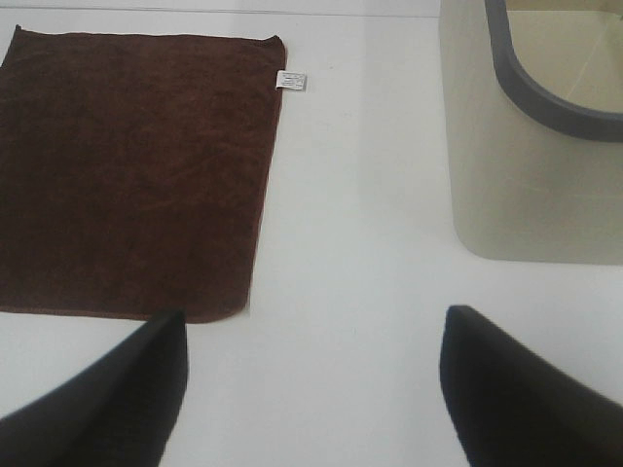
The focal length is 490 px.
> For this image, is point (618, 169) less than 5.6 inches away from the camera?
no
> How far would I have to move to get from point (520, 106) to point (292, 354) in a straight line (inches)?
9.7 inches
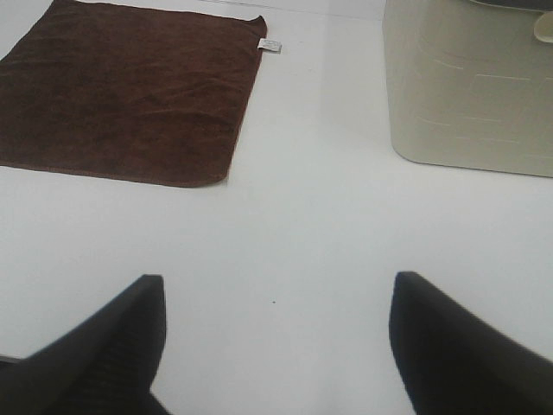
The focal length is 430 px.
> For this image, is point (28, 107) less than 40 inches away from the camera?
yes
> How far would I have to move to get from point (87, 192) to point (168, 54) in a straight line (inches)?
9.5 inches
